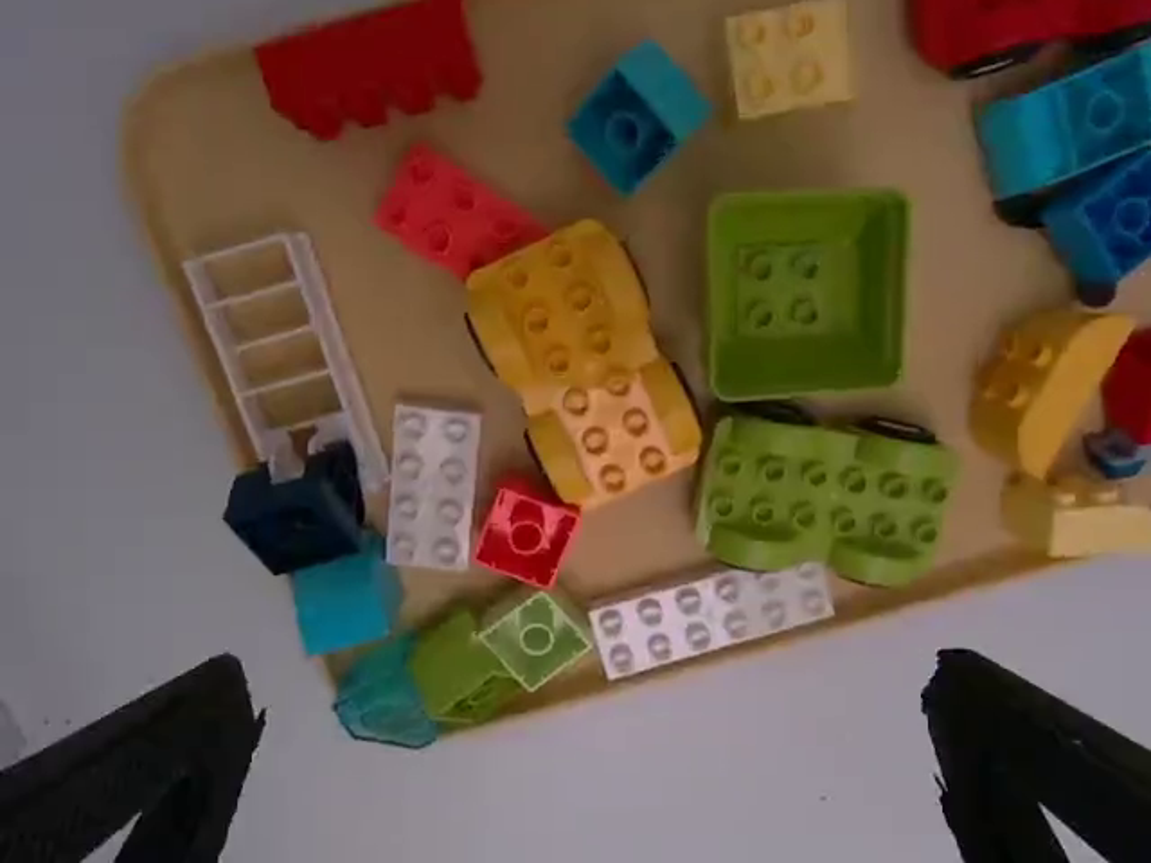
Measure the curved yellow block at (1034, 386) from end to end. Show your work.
Actual size ≈ 5.9 cm
Edge pixels: (994, 456), (1079, 312)
Apparent size = √((1079 − 994)² + (456 − 312)²) = 167 px
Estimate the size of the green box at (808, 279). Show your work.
Actual size ≈ 6.4 cm
Edge pixels: (808, 193), (808, 391)
Apparent size = 391 − 193 = 198 px
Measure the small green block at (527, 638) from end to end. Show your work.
Actual size ≈ 3.5 cm
Edge pixels: (501, 659), (574, 604)
Apparent size = √((574 − 501)² + (659 − 604)²) = 91 px
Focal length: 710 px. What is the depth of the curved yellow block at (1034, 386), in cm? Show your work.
Distance = focal length × actual size / apparent size = 710 × 5.9 / 167 = 25.1 cm
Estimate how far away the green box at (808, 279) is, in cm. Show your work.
Distance = focal length × actual size / apparent size = 710 × 6.4 / 198 = 22.9 cm
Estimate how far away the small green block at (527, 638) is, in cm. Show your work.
Distance = focal length × actual size / apparent size = 710 × 3.5 / 91 = 27.3 cm
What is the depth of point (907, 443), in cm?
25.5
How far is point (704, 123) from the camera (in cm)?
25.1
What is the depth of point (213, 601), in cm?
28.4
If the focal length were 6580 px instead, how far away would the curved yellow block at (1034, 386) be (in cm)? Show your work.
Distance = focal length × actual size / apparent size = 6580 × 5.9 / 167 = 232.5 cm
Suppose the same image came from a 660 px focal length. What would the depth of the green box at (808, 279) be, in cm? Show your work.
Distance = focal length × actual size / apparent size = 660 × 6.4 / 198 = 21.3 cm
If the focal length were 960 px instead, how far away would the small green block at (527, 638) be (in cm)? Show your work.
Distance = focal length × actual size / apparent size = 960 × 3.5 / 91 = 36.9 cm
